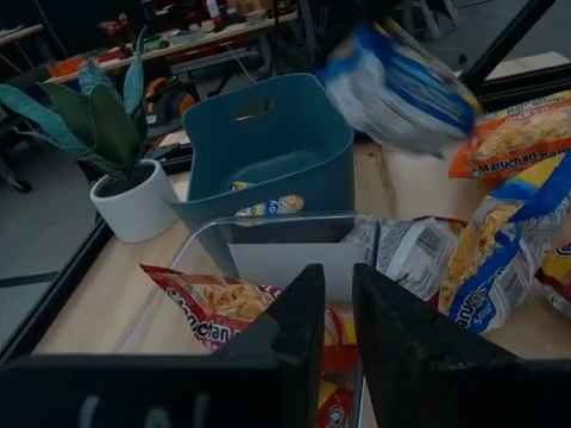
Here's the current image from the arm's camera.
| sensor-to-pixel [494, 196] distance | 24.1 cm |
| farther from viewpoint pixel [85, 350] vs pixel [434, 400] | pixel [85, 350] |
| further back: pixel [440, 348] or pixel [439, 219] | pixel [439, 219] |
